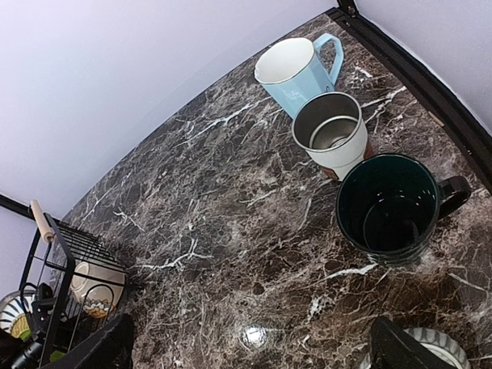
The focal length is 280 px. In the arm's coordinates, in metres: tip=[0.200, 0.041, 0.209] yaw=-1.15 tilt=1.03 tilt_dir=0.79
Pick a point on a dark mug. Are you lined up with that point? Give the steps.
Dark mug: pixel (392, 202)
Where the gripper would land, going straight down: (359, 324)
Gap right in the picture ≈ 0.055 m
Gap up in the picture ≈ 0.119 m
Picture right, in the arm's axes = (cos(yaw), sin(yaw)) = (cos(-1.15), sin(-1.15)) = (0.408, -0.913)
Picture up, in the arm's axes = (-sin(yaw), cos(yaw)) = (0.913, 0.408)
Move = gap right × picture right + gap up × picture up = 0.055 × (0.408, -0.913) + 0.119 × (0.913, 0.408) = (0.131, -0.002) m
Target = tip + move = (0.200, 0.041) + (0.131, -0.002) = (0.331, 0.039) m
Distance to move = √(0.131² + (-0.002)²) = 0.131 m
Lined up (within 0.02 m)? 0.131 ≥ 0.02, so no
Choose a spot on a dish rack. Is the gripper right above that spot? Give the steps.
Dish rack: pixel (51, 336)
Where the gripper would land, going straight down: (359, 324)
Gap right in the picture ≈ -0.400 m
Gap up in the picture ≈ -0.044 m
Picture right, in the arm's axes = (cos(yaw), sin(yaw)) = (cos(-1.15), sin(-1.15)) = (0.408, -0.913)
Picture up, in the arm's axes = (-sin(yaw), cos(yaw)) = (0.913, 0.408)
Move = gap right × picture right + gap up × picture up = -0.400 × (0.408, -0.913) + (-0.044) × (0.913, 0.408) = (-0.203, 0.347) m
Target = tip + move = (0.200, 0.041) + (-0.203, 0.347) = (-0.003, 0.388) m
Distance to move = √((-0.203)² + 0.347²) = 0.402 m
Lined up (within 0.02 m)? 0.402 ≥ 0.02, so no
